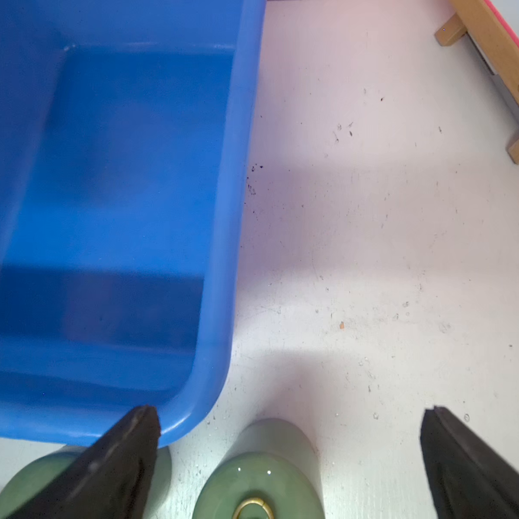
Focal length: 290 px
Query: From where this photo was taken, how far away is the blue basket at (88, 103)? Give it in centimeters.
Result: About 34.4cm.
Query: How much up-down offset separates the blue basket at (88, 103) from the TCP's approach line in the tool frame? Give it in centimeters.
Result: 8.8cm up.
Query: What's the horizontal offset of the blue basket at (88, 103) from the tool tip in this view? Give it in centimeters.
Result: 24.9cm left.
